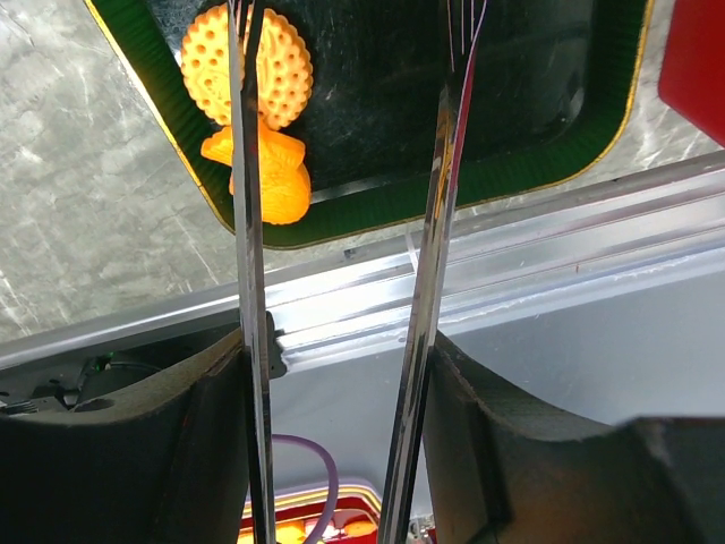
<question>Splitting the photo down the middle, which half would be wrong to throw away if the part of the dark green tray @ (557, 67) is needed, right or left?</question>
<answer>right</answer>
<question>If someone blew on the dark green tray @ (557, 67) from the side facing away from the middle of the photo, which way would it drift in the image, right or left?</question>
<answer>left</answer>
